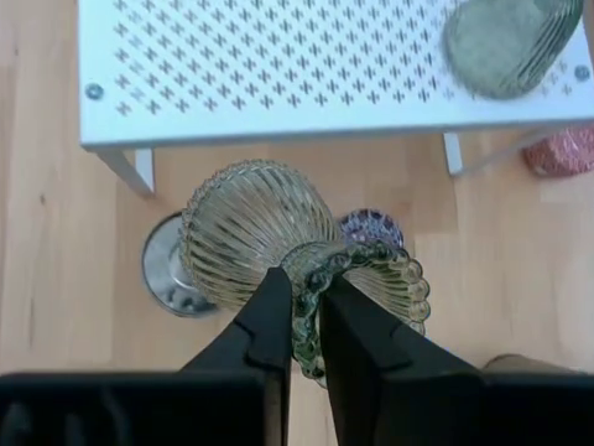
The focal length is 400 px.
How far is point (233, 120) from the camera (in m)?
0.228
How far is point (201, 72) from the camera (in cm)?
23.0
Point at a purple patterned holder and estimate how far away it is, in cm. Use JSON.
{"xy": [368, 224], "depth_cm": 34.5}
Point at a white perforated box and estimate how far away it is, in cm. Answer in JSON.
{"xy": [206, 69], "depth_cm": 23.1}
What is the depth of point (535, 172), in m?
0.414
